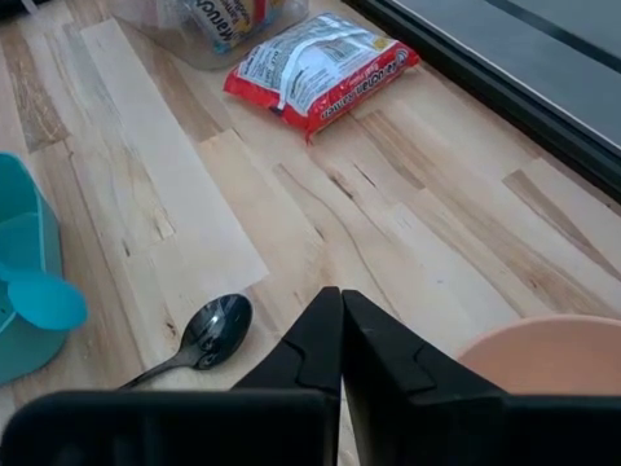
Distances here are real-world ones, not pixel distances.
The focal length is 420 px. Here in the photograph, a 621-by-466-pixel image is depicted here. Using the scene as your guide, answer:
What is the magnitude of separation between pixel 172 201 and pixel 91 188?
7.7 cm

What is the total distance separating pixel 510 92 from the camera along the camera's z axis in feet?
1.114

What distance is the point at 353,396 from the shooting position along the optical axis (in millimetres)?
85

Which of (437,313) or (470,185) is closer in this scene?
(437,313)

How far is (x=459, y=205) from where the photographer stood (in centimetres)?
30.2

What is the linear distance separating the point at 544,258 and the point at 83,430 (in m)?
0.292

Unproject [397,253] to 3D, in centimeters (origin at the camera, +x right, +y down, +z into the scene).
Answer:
(5.9, 1.4, 28.4)

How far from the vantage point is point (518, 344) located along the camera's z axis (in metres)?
0.176

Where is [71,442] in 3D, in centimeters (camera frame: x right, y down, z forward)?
(-2.0, 1.7, 3.4)

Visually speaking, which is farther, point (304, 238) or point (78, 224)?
point (78, 224)

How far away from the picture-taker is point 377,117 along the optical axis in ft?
1.178

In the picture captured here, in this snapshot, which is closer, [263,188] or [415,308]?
[415,308]

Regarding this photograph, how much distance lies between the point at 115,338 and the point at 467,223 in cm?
24.7

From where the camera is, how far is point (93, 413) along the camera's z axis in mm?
33

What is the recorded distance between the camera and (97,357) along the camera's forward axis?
0.261 meters

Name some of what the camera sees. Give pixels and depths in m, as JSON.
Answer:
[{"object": "orange bowl", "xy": [589, 376], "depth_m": 0.183}, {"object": "teal scoop", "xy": [31, 291], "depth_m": 0.224}]

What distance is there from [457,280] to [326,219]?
0.321 feet

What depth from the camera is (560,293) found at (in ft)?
0.846
